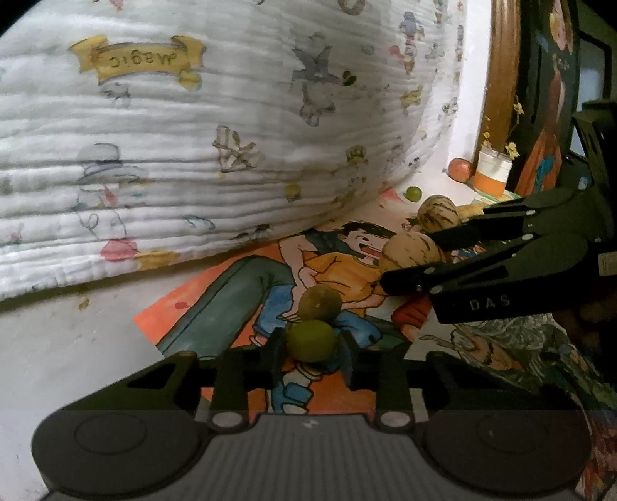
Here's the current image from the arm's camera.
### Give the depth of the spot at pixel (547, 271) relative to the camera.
0.090 meters.

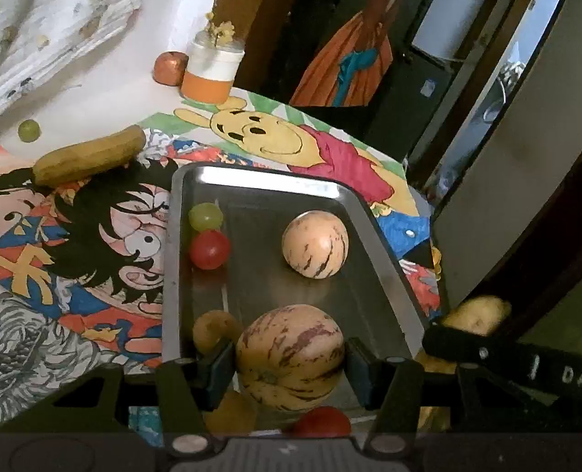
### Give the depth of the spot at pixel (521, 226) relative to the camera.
0.976 meters.

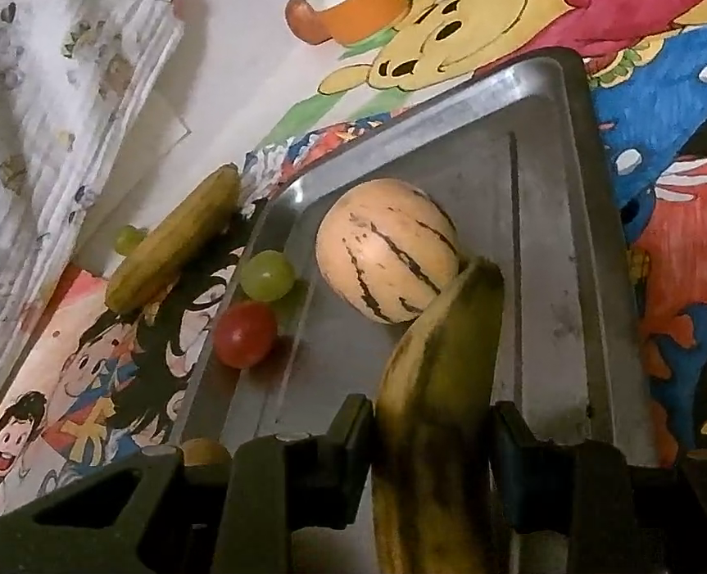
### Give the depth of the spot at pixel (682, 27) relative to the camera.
0.246 meters.

